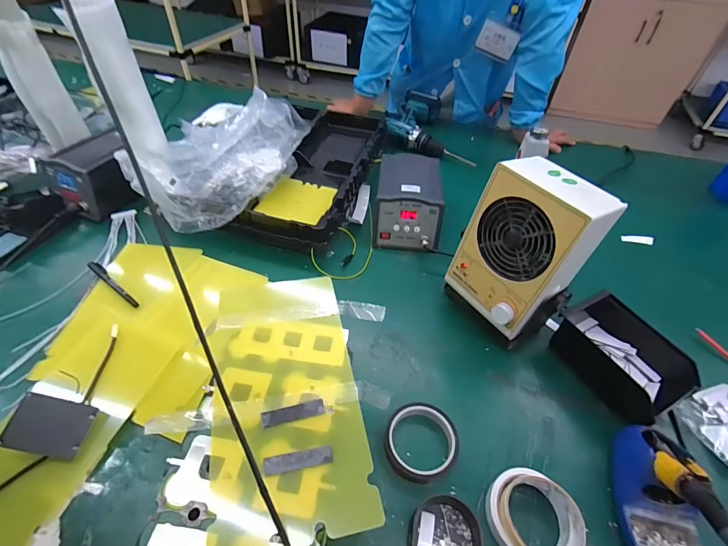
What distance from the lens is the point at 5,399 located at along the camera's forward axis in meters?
0.477

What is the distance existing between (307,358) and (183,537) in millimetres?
176

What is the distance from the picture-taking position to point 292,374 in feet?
1.248

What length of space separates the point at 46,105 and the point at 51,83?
0.137ft

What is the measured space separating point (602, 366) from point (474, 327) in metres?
0.181

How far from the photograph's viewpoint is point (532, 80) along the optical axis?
2.891 ft

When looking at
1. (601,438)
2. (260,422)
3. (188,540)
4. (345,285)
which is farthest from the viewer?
(345,285)

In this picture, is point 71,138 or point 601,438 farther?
point 71,138

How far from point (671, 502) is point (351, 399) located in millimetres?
409

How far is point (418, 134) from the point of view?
3.066 ft

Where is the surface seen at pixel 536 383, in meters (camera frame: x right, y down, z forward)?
(0.250, 0.160, 0.533)

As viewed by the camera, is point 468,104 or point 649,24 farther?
point 649,24

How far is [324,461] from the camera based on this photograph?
12.79 inches

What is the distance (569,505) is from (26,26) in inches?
42.36

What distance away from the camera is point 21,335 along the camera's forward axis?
20.98 inches

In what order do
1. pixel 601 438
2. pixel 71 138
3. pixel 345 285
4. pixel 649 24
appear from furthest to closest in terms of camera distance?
1. pixel 649 24
2. pixel 71 138
3. pixel 345 285
4. pixel 601 438

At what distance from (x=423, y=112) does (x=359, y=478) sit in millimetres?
974

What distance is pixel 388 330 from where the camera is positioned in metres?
0.587

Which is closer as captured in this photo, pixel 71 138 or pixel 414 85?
pixel 71 138

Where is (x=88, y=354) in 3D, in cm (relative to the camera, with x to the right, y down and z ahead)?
(-37.6, 11.2, 50.3)

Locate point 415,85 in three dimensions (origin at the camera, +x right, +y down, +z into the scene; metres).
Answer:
(0.157, -0.570, 1.120)

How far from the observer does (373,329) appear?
58.5 centimetres

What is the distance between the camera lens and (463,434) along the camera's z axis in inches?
19.04
